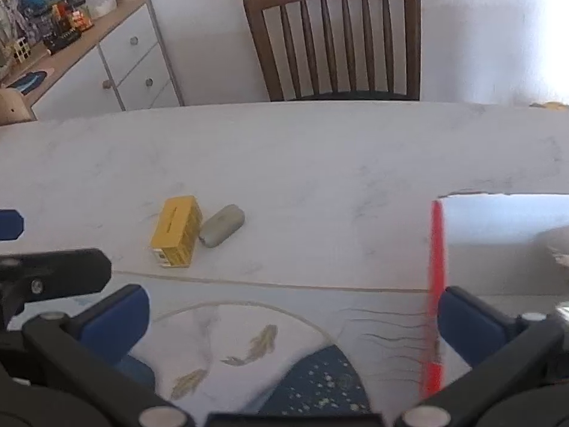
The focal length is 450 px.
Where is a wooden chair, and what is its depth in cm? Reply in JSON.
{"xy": [336, 32], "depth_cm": 116.7}
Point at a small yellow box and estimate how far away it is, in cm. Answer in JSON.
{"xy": [177, 231], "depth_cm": 42.0}
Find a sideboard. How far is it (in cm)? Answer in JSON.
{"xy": [108, 57], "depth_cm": 103.9}
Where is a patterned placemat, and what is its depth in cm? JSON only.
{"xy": [246, 352], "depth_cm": 34.8}
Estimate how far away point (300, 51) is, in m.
1.206
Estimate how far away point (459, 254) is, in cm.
31.6
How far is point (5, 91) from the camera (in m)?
0.739
